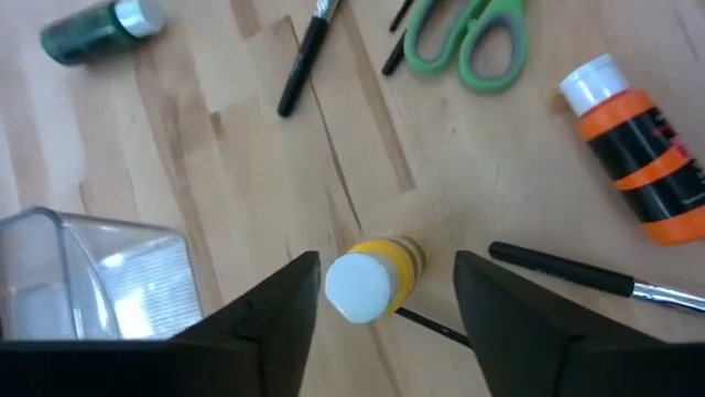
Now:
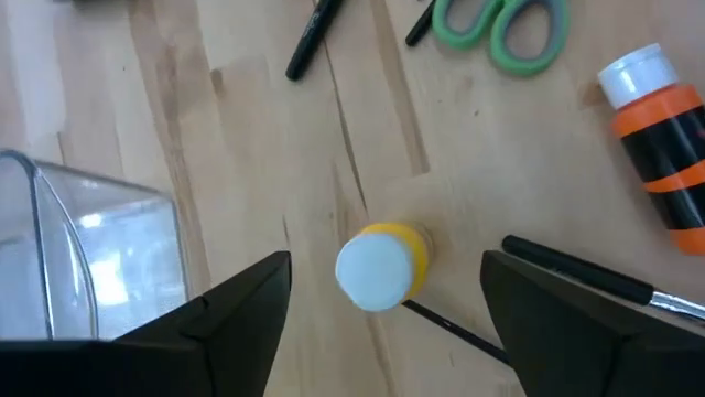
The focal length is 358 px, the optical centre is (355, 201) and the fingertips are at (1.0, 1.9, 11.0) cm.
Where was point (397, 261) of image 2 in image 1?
[378, 277]
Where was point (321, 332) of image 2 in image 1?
[328, 347]
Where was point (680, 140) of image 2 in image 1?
[638, 140]
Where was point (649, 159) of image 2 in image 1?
[614, 159]
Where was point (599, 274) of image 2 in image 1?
[582, 270]
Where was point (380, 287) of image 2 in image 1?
[365, 301]
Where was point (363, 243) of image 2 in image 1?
[346, 262]
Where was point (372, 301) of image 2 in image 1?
[359, 314]
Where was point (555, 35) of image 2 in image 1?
[517, 54]
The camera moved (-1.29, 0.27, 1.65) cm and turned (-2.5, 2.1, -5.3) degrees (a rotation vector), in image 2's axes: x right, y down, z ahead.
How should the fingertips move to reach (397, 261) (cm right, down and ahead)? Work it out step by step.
Match in image 1: (378, 277)
Lens distortion: small
Corrected for the turn = (378, 277) rotated by (2.5, -2.1, 5.3) degrees = (358, 262)
Shift in x = 358 - 397 = -39 px
Pixels from centre = 358 - 355 = 3 px
Depth = (focal length · move right - pixels from centre · move ahead) / shift = (358 · (-1.29) - 3 · 1.65) / (-39) = (-461.82 - 4.95) / (-39) = -466.77 / (-39) = 12.0 cm
Right of the camera = (x - centre x) · depth / focal length = (397 - 355) · 12.0 / 358 = 1.4 cm
Down from the camera = (y - centre y) · depth / focal length = (261 - 201) · 12.0 / 358 = 2.0 cm
Offset = (right, down, depth) - fingertips = (1.4, 2.0, 12.0) - (1.0, 1.9, 11.0) = (0.4, 0.1, 1.0) cm
Between the fingers? maybe
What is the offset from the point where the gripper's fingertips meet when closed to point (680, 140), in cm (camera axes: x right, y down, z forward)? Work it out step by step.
Match in image 1: (638, 140)
Lens distortion: small
Corrected for the turn = (638, 140) rotated by (2.5, -2.1, 5.3) degrees = (624, 151)
Shift in x = 624 - 680 = -56 px
Pixels from centre = 624 - 355 = 269 px
Depth = (focal length · move right - pixels from centre · move ahead) / shift = (358 · (-1.29) - 269 · 1.65) / (-56) = (-461.82 - 443.85) / (-56) = -905.67 / (-56) = 16.2 cm
Right of the camera ≈ 14.9 cm
Down from the camera ≈ -2.8 cm
Offset = (right, down, depth) - fingertips = (14.9, -2.8, 16.2) - (1.0, 1.9, 11.0) = (13.9, -4.7, 5.2) cm
Between the fingers? no
